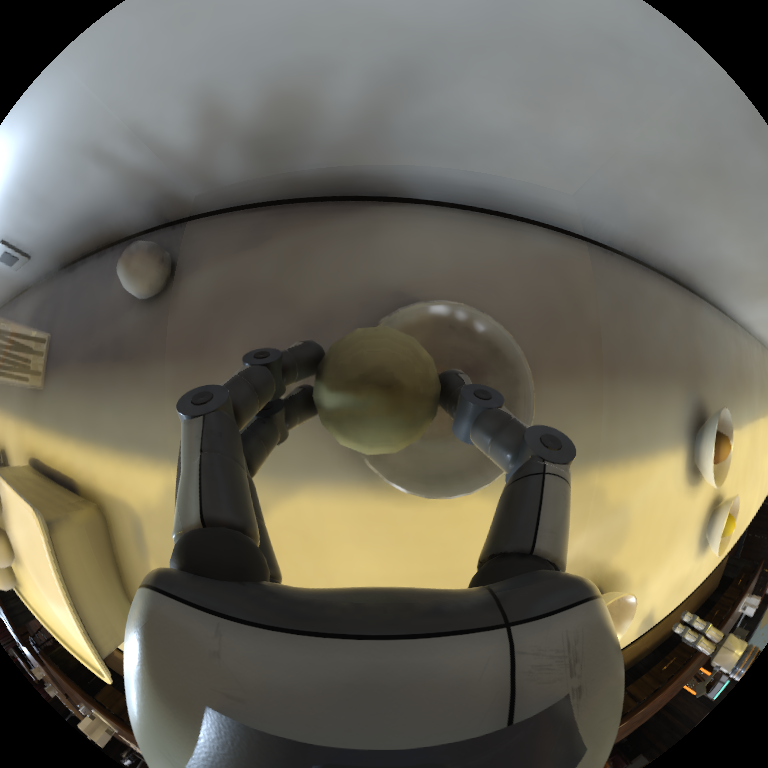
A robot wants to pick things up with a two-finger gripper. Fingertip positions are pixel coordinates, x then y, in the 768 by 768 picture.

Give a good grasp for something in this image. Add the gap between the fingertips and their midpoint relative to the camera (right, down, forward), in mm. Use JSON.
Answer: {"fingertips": [[127, 297], [162, 241]], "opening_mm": 69, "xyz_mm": [-248, -119, 195]}

